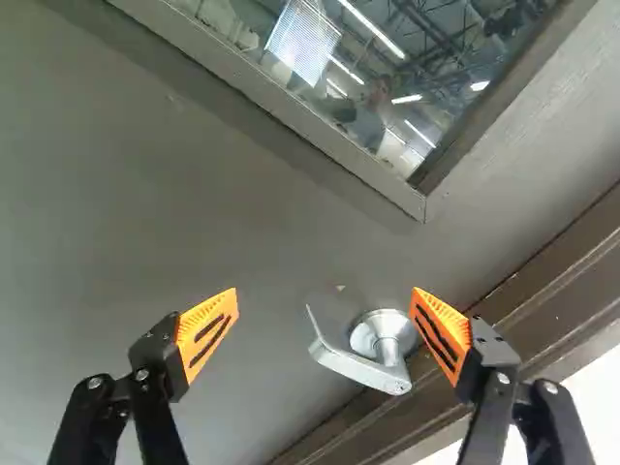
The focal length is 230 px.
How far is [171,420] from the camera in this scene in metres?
0.086

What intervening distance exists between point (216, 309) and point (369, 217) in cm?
16.3

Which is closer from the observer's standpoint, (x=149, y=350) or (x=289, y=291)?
(x=149, y=350)

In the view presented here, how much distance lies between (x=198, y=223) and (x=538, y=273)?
37.7 cm

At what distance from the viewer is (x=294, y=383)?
355mm

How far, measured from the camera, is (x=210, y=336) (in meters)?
0.150

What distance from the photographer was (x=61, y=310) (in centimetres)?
29.2

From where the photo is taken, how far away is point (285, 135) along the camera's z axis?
8.07 inches

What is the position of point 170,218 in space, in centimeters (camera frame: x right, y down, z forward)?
(-15.7, -2.4, 24.4)

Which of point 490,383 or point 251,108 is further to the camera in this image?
point 251,108

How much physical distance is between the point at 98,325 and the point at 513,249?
0.530 m

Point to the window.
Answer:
[340, 87]

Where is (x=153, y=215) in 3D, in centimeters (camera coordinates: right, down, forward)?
(-17.5, -2.7, 24.3)

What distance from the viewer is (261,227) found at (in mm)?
244

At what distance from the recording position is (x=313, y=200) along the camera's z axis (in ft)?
0.753

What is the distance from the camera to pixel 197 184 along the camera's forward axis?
0.745ft

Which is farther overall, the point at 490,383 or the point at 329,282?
the point at 329,282

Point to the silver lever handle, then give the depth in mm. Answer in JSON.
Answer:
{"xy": [360, 366], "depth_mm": 232}

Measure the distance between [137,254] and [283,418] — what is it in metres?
0.355
